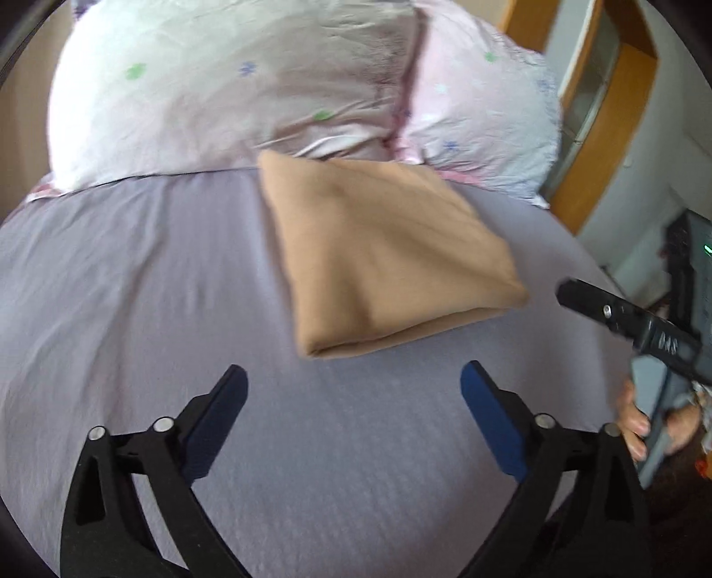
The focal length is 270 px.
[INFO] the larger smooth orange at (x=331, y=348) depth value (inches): Larger smooth orange not visible
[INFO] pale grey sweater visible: No
